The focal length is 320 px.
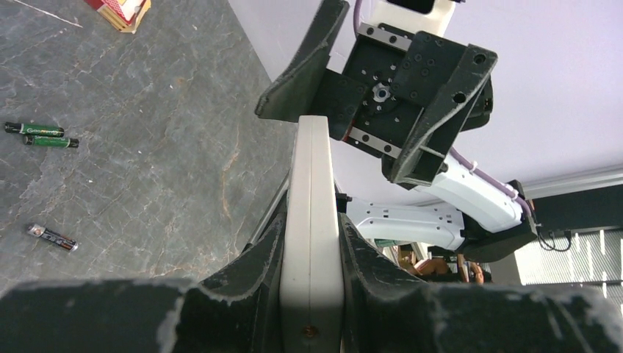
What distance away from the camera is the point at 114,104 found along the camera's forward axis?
38.4 centimetres

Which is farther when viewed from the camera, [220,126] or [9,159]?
[220,126]

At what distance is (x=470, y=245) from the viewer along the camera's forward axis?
0.507 meters

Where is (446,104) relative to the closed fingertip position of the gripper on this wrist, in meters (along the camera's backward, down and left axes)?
(-0.054, -0.066, -0.085)

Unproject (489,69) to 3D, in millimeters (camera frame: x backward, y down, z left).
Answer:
(-209, -71, -115)

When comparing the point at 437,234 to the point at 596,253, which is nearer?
the point at 437,234

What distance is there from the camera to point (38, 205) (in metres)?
0.298

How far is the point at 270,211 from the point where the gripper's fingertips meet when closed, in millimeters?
473

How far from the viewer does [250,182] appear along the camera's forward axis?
1.894 ft

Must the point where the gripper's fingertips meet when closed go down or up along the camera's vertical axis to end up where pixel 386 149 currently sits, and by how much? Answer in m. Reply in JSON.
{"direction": "up", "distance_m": 0.041}

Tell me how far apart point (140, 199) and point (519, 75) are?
70.7 cm

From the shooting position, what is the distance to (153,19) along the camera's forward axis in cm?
46.7

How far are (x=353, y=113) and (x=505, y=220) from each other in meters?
0.335

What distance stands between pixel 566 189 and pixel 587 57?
0.298 meters

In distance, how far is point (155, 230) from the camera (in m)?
0.395

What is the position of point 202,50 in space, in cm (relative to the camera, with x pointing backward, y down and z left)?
(-54.7, -22.0, 19.8)

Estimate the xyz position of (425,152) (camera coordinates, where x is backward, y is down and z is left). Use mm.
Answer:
(-227, -18, -78)

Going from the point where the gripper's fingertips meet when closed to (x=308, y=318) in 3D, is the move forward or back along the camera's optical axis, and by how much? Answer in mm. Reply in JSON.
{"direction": "back", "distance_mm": 60}

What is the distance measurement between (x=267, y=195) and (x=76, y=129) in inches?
13.09

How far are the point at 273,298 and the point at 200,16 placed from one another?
0.606m

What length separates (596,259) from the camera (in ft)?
12.925

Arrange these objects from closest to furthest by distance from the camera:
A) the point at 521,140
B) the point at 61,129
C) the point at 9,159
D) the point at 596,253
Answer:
the point at 9,159, the point at 61,129, the point at 521,140, the point at 596,253

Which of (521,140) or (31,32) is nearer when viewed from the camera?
(31,32)

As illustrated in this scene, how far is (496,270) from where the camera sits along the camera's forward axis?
39.48 inches

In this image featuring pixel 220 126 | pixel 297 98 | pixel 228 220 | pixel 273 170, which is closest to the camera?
pixel 297 98

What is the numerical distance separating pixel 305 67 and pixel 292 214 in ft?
0.447

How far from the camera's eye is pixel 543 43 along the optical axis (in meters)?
0.589
